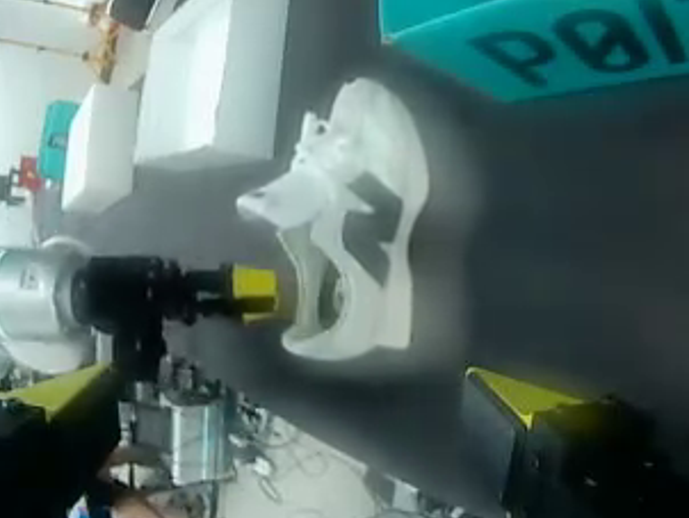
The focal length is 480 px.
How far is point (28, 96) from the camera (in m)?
4.068
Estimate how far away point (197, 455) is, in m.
2.050
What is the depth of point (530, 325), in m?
0.358
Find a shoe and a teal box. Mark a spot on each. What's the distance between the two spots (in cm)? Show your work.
Shoe: pixel (347, 201), depth ≈ 44.9 cm
Teal box: pixel (653, 26), depth ≈ 21.4 cm
Difference across the image ≈ 19.5 cm
Depth difference = 44.9 − 21.4 = 23.5 cm
Total distance = √(difference across the image² + depth difference²) = √(19.5² + 23.5²) = 30.5 cm
